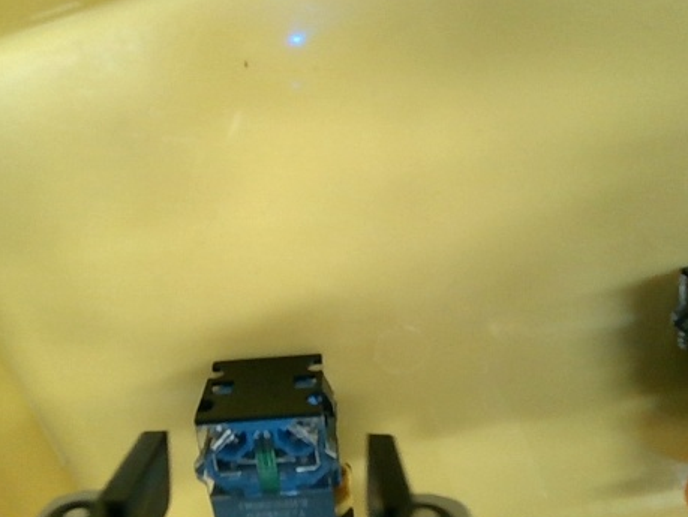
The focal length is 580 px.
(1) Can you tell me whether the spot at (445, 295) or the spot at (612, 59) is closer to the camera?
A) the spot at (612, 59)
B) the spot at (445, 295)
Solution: A
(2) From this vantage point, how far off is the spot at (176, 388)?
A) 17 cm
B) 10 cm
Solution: A
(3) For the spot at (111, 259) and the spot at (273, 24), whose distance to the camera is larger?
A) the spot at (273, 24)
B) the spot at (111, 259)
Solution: B
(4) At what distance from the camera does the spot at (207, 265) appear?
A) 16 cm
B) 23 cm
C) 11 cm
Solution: A
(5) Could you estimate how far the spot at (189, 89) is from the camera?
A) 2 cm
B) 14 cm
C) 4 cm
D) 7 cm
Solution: B
